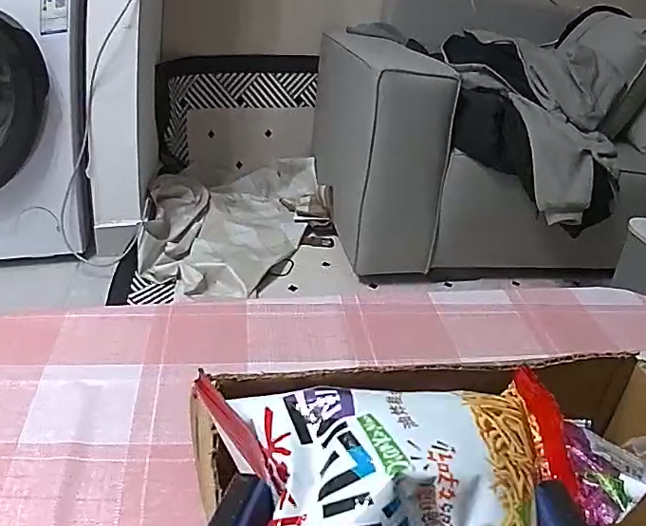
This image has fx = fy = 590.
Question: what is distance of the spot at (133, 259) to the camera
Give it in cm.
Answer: 203.5

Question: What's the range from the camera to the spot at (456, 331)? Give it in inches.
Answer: 22.9

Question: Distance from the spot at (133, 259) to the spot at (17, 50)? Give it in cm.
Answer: 85.6

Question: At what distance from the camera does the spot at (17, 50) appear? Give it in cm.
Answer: 164.9

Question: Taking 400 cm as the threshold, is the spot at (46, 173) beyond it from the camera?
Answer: no

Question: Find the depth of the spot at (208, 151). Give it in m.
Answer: 2.795

